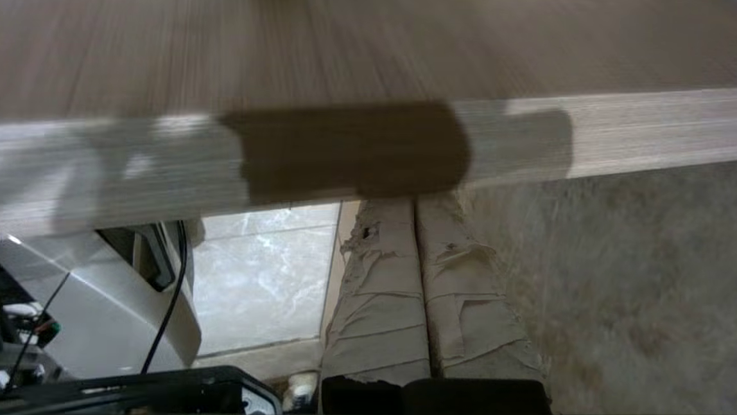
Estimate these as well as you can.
| pixel (153, 252) depth from viewpoint (cm) | 49.2 |
| closer to camera (pixel (51, 249) vs pixel (138, 333)) | pixel (51, 249) |
| distance pixel (153, 252) to pixel (180, 286) (cm) | 6.9 |
| lens-to-pixel (180, 286) distance (cm) | 53.9 |
| camera range to pixel (128, 341) (cm) | 49.4 |
